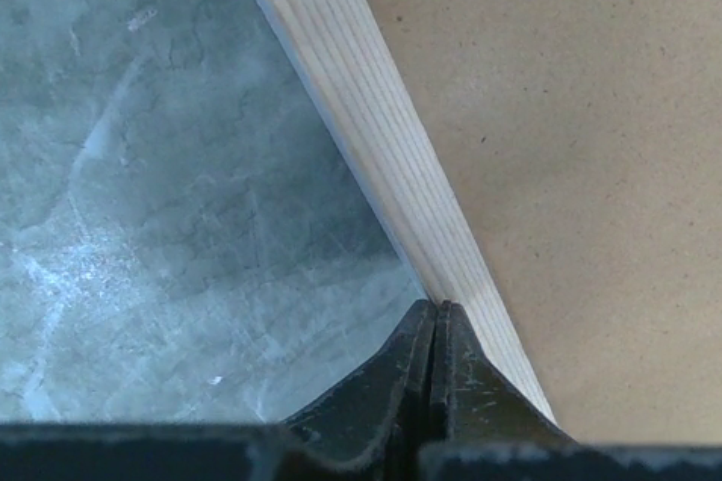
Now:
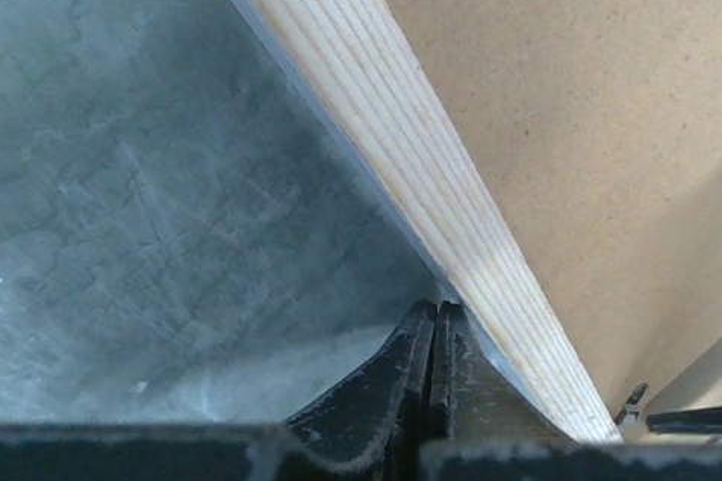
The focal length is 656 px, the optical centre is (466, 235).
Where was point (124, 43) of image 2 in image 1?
[269, 125]
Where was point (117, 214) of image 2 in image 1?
[234, 241]
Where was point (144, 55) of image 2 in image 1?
[280, 134]
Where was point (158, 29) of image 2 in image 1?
[292, 119]
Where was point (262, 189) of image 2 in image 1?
[338, 241]
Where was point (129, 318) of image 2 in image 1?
[222, 322]
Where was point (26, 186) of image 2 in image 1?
[182, 212]
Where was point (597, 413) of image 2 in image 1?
out of view
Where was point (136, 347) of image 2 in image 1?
[222, 347]
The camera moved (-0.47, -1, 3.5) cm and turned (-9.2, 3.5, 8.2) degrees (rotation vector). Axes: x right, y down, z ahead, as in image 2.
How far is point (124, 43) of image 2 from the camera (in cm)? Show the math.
Match in image 1: (269, 125)
Lens distortion: small
Corrected for the turn = (269, 125) rotated by (9.2, -3.5, -8.2) degrees = (194, 44)
Disparity in x = 194 - 124 = 70 px
Pixels from centre = 194 - 466 = -272 px
Depth = (focal length × move right - pixels from centre × move ahead) / disparity = (656 × (-0.47) - (-272) × 3.5) / 70 = (-308.32 - (-952)) / 70 = 643.68 / 70 = 9.2 cm
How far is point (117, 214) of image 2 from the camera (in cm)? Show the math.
Match in image 1: (234, 241)
Lens distortion: small
Corrected for the turn = (234, 241) rotated by (9.2, -3.5, -8.2) degrees = (182, 171)
Disparity in x = 182 - 117 = 65 px
Pixels from centre = 182 - 466 = -284 px
Depth = (focal length × move right - pixels from centre × move ahead) / disparity = (656 × (-0.47) - (-284) × 3.5) / 65 = (-308.32 - (-994)) / 65 = 685.68 / 65 = 10.5 cm
